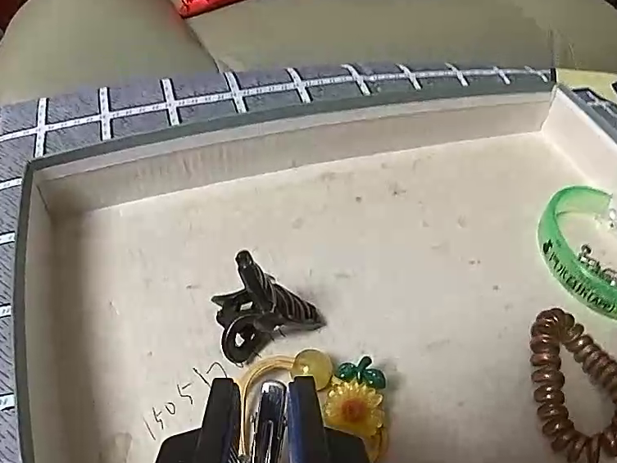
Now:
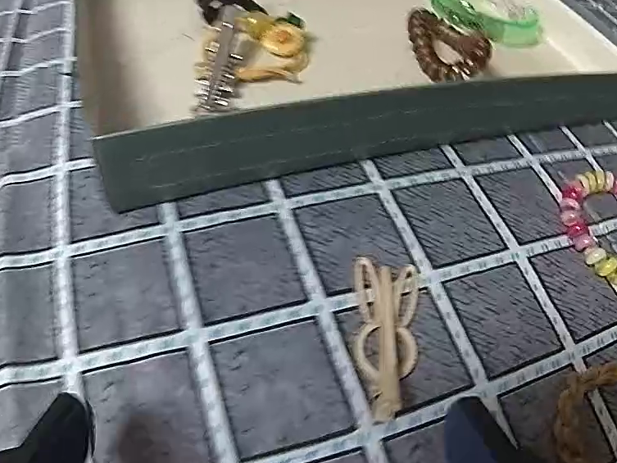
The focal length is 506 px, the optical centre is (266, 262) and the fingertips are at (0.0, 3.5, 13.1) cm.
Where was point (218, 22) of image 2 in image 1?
[249, 359]
